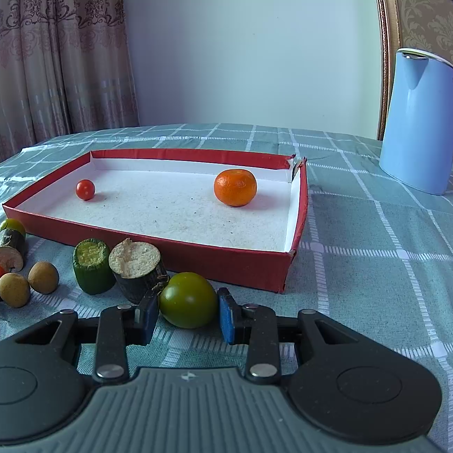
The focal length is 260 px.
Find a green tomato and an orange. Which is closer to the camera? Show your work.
Green tomato: at (188, 300), depth: about 12.4 cm
Orange: at (235, 187), depth: about 25.4 cm
Comparison: 12.4 < 25.4
Closer: green tomato
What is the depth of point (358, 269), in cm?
17.6
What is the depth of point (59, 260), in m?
0.22
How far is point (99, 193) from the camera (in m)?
0.32
